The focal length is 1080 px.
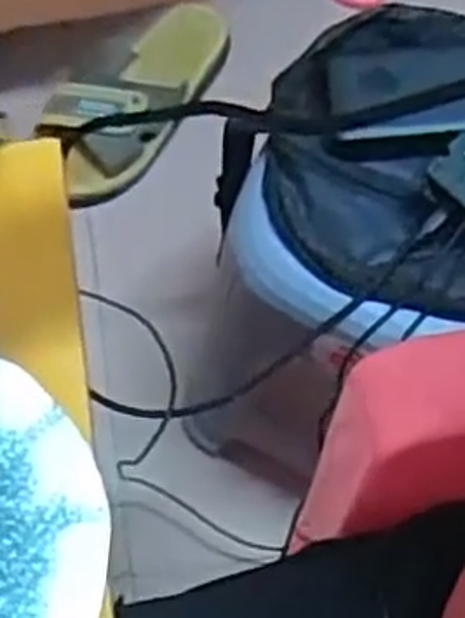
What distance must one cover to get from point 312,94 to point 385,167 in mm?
78

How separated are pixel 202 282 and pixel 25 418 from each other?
1.987ft

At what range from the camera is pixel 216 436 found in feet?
3.133

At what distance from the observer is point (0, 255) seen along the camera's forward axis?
0.509 meters

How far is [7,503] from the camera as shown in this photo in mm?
435

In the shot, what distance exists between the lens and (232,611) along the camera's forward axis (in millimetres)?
530

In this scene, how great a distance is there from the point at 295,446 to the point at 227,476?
76 mm

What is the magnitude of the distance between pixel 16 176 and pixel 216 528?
1.623 ft

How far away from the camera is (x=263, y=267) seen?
0.756m

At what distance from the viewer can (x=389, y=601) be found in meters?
0.534

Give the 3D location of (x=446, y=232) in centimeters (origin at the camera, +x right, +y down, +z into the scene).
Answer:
(13.9, -4.9, 72.6)

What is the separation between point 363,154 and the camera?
0.766m

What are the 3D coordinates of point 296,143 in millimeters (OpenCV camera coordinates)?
(44, -112, 765)

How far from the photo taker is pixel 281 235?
0.739 metres

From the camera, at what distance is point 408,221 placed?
75.3 cm

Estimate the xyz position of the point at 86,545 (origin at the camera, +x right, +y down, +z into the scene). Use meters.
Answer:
(-0.059, 0.095, 0.425)

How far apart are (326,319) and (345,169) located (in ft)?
0.358

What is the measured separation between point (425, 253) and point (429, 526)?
23.1cm
